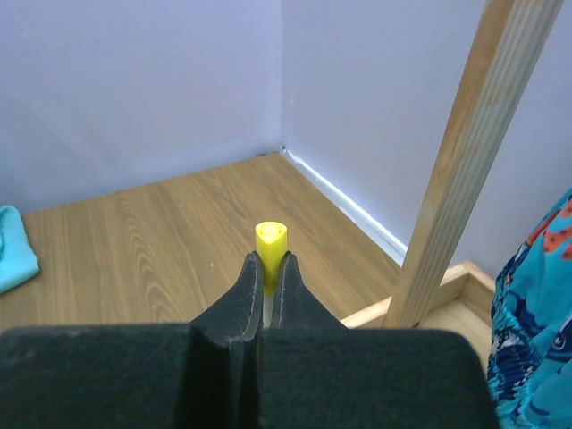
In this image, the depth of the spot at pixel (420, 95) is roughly 43 cm.
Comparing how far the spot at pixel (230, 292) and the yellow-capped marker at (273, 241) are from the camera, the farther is the yellow-capped marker at (273, 241).
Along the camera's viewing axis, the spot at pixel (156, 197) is 61 cm out.
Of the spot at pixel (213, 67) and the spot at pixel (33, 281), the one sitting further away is the spot at pixel (213, 67).
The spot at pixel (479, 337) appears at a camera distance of 39 cm.
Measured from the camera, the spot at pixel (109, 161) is 64 cm away.
